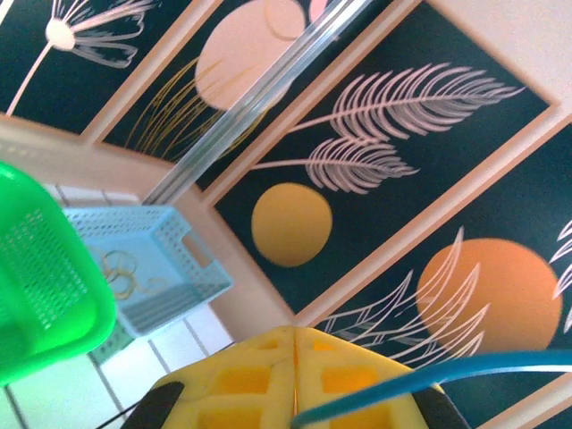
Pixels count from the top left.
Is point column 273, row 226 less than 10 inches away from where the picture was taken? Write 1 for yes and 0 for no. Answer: 0
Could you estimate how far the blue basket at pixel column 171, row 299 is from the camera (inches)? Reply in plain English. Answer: The blue basket at pixel column 171, row 299 is at a depth of 25.2 inches.
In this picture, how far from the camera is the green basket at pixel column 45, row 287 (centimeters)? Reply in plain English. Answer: The green basket at pixel column 45, row 287 appears at a camera distance of 41.8 centimeters.
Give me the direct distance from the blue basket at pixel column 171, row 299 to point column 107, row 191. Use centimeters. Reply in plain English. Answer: Measured in 3D, the distance from the blue basket at pixel column 171, row 299 to point column 107, row 191 is 26.9 centimeters.
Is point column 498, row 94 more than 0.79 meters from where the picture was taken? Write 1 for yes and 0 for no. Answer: 0
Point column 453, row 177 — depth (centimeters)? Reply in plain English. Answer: From where the picture was taken, point column 453, row 177 is about 64.8 centimeters away.
